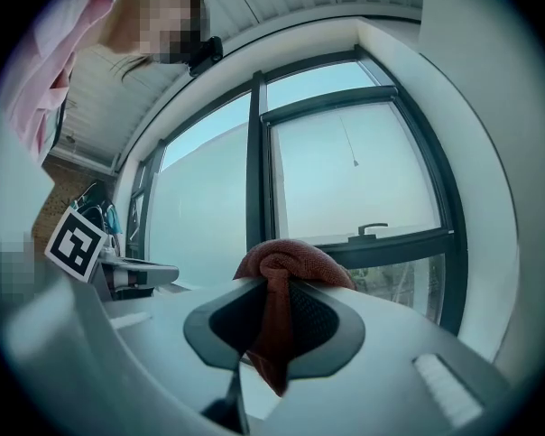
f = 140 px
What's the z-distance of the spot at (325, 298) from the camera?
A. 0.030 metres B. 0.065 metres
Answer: B
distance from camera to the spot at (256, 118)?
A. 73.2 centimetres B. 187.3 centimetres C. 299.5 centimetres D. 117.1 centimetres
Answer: A
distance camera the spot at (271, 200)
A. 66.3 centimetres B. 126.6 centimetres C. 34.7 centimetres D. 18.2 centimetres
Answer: A
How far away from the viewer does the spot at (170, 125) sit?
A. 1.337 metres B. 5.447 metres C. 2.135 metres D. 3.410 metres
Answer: A
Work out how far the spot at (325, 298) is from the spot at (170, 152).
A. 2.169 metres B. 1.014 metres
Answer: A
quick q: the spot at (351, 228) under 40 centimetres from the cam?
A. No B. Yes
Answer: A
